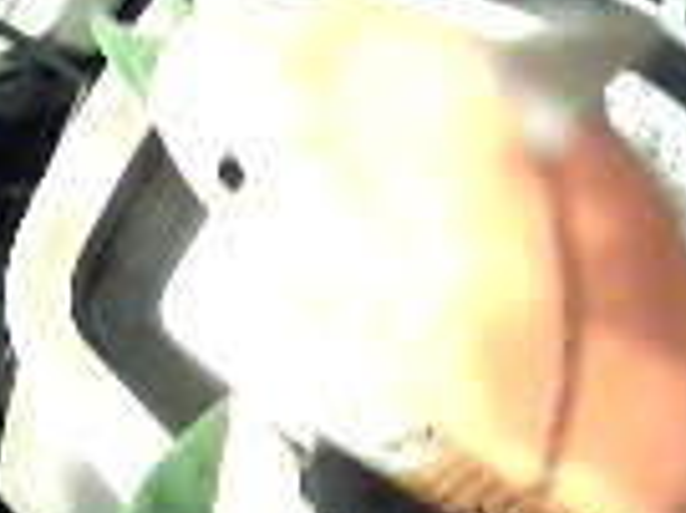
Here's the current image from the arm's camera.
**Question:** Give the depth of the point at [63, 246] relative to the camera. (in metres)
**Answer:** 0.171

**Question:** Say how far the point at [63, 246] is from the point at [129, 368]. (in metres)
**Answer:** 0.078

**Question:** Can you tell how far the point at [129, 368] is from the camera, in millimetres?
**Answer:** 166

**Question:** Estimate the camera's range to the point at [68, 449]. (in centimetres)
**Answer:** 24.6

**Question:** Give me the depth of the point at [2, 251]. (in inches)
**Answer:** 50.7

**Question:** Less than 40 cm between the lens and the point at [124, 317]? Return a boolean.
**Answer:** true

